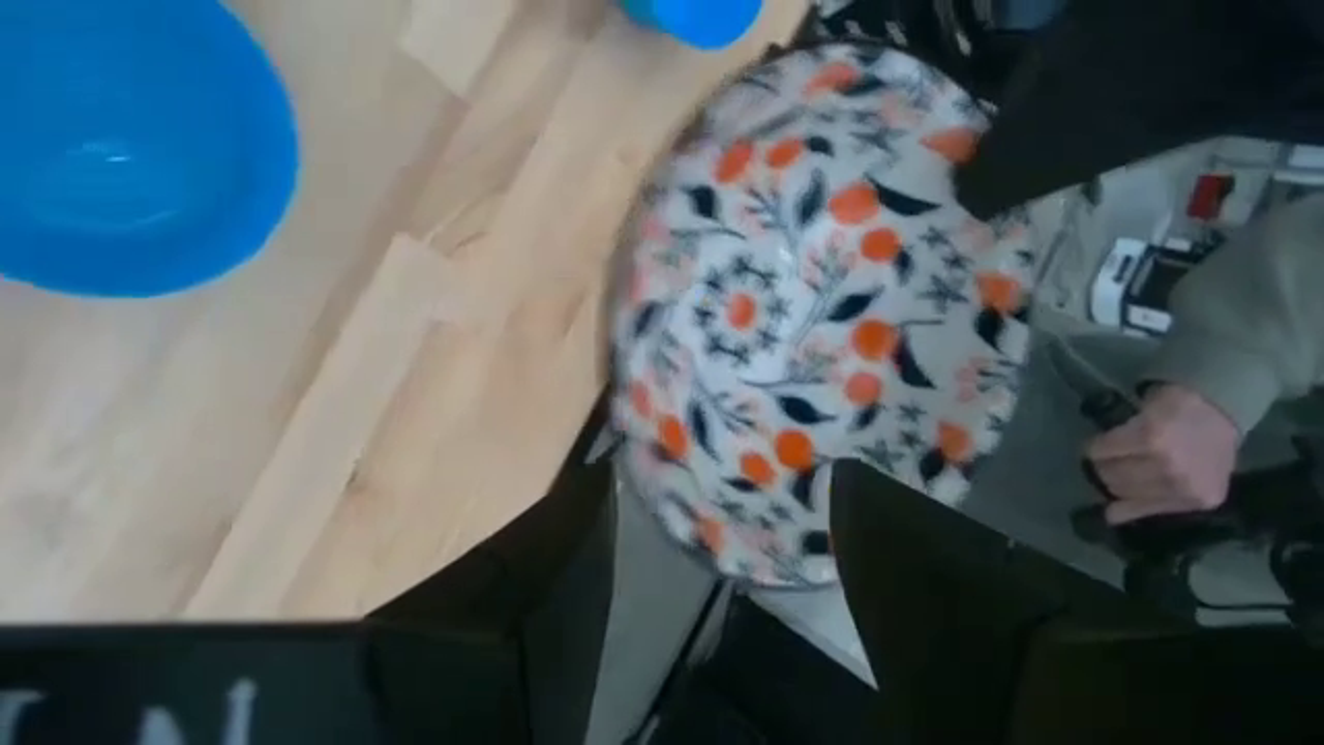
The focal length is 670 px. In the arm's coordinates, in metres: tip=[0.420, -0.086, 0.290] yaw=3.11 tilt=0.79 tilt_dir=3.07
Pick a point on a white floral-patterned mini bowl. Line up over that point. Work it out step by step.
White floral-patterned mini bowl: pixel (820, 334)
Where the gripper would land: (232, 251)
Error right in the image ≈ 0.088 m
Error up in the image ≈ -0.002 m
Image right, in the arm's axes = (cos(yaw), sin(yaw)) = (cos(3.11), sin(3.11)) = (-1.000, 0.032)
Image up, in the arm's axes = (-sin(yaw), cos(yaw)) = (-0.032, -1.000)
Move = error right * image right + error up * image up = 0.088 * (-1.000, 0.032) + (-0.002) * (-0.032, -1.000) = (-0.088, 0.005) m
Target = tip + move = (0.420, -0.086) + (-0.088, 0.005) = (0.332, -0.081) m
Distance to move = sqrt((-0.088)^2 + 0.005^2) = 0.088 m
Lined up before the move (within 0.02 m)? 0.088 >= 0.02, so no
